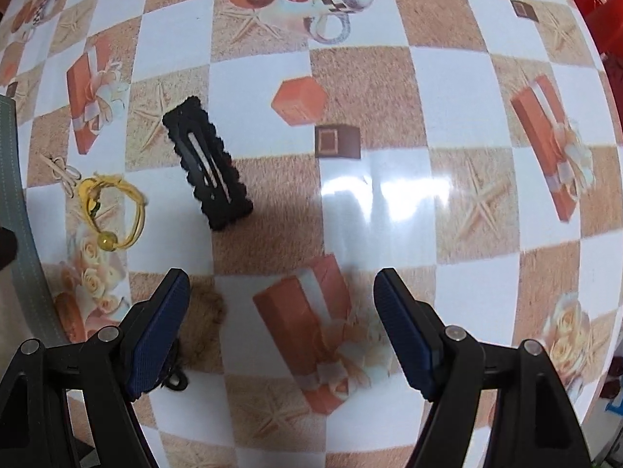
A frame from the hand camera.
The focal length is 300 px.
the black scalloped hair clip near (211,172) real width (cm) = 2.6
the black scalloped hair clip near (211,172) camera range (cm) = 16.6
